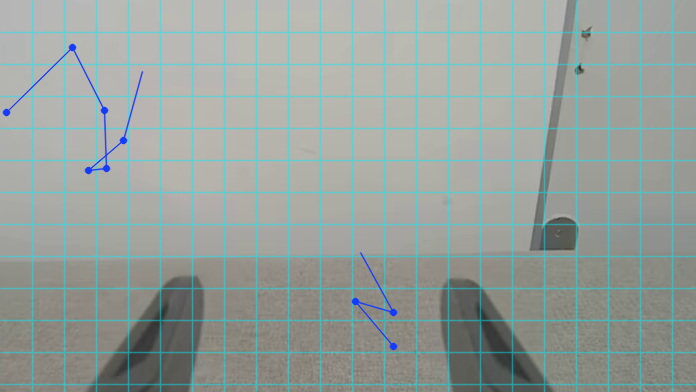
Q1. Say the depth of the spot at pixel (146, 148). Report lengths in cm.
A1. approx. 62.3 cm

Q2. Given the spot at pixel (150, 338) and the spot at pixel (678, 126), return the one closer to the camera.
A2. the spot at pixel (150, 338)

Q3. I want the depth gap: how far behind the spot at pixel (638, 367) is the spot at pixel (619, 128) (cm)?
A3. approx. 32.3 cm

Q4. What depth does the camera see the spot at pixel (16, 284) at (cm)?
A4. approx. 45.0 cm

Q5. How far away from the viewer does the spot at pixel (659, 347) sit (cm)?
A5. approx. 38.2 cm

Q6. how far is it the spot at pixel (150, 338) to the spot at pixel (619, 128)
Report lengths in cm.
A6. approx. 68.4 cm

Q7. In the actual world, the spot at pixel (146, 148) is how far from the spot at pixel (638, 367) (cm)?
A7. approx. 48.1 cm

